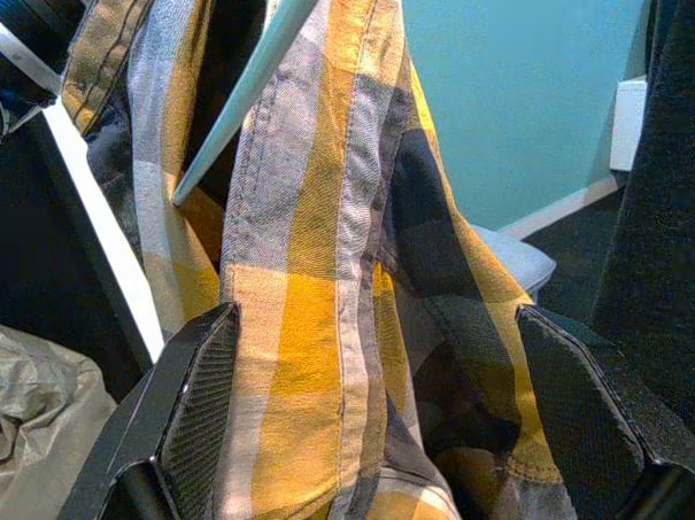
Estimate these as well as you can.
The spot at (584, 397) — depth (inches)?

3.3 inches

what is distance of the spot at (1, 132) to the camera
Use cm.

23.5 centimetres

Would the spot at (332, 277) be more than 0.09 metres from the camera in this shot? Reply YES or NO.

YES

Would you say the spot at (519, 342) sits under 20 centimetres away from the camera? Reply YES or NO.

YES

